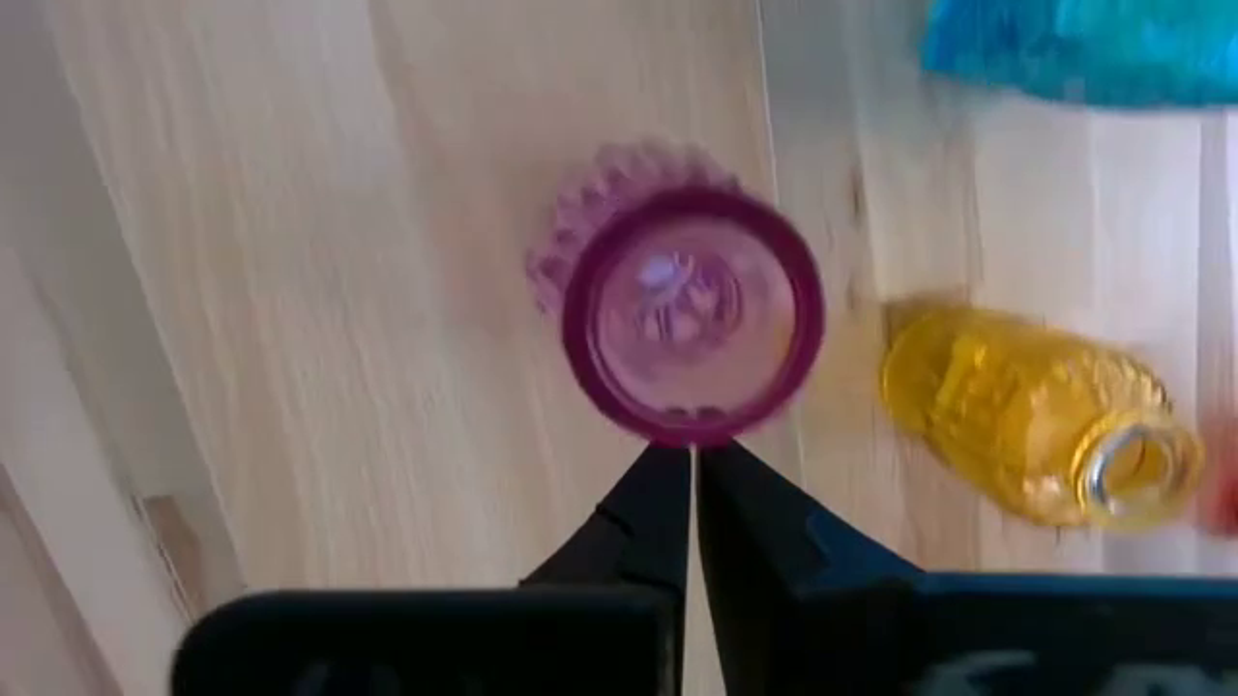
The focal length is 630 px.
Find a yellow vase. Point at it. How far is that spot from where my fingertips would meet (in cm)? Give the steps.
Where the fingertips would meet: pixel (692, 455), depth ≈ 10.9 cm
Yellow vase: pixel (1024, 430), depth ≈ 18.3 cm
Forward = object depth - fingertip depth = 18.3 - 10.9 = 7.4 cm
Right of the fingertips ≈ 10.5 cm
Down from the fingertips ≈ 0.5 cm
Distance = √(forward² + right² + down²) = √(7.4² + 10.5² + 0.5²) = 12.9 cm
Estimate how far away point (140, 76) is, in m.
0.175
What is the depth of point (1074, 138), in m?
0.241
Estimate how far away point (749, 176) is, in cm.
19.3
